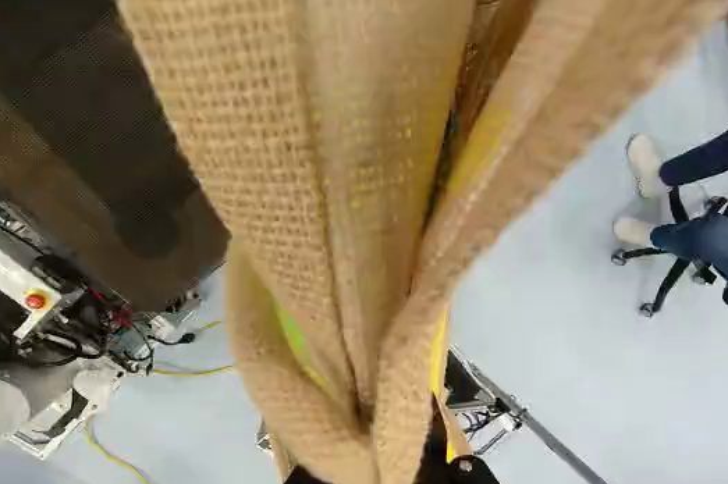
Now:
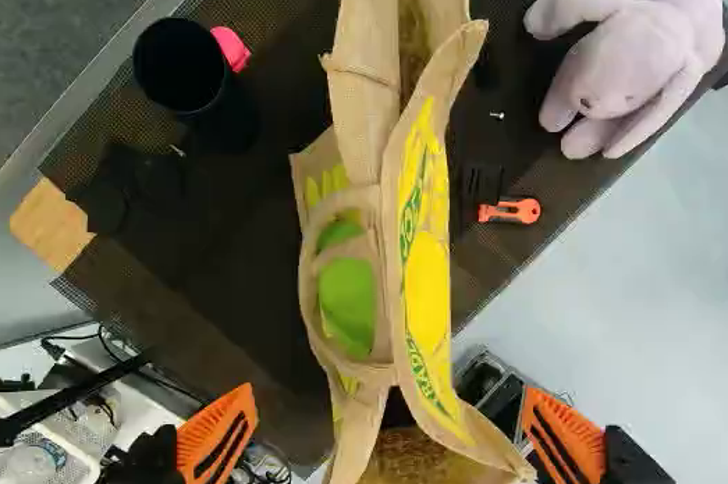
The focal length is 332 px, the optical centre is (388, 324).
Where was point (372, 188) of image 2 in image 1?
out of view
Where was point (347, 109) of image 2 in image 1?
out of view
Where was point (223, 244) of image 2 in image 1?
[61, 53]
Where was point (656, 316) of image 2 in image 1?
[536, 269]
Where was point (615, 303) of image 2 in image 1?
[503, 252]
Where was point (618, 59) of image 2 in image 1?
out of view
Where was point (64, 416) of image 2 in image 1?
out of view
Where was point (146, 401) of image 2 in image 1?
out of view
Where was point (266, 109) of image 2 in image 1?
out of view
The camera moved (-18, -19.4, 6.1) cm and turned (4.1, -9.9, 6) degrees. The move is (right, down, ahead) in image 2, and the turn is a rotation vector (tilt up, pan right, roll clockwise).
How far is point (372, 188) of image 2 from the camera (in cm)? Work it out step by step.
Same point in image 1: out of view, so can't triangulate
Depth by eye: about 25.1 cm
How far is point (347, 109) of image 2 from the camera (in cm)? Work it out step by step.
Same point in image 1: out of view, so can't triangulate
Depth by eye: about 24.8 cm
